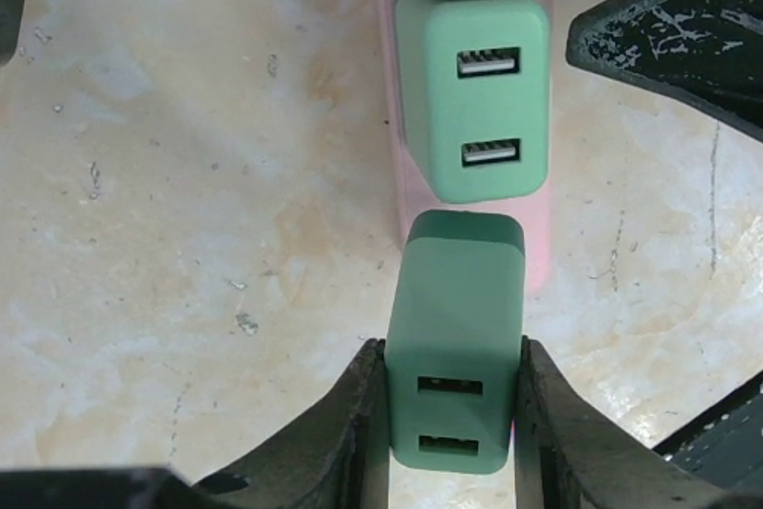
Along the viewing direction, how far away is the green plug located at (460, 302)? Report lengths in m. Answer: 0.127
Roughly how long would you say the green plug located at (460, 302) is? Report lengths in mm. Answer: 55
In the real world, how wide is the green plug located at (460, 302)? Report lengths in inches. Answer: 1.0
